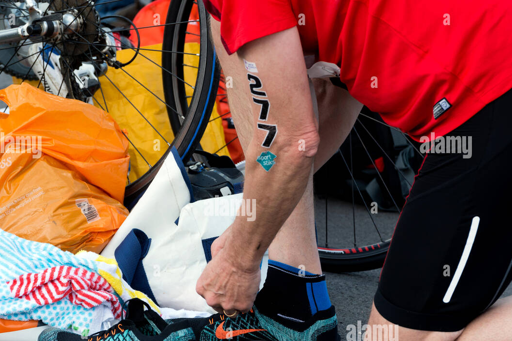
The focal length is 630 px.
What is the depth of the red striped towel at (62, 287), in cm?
155.3
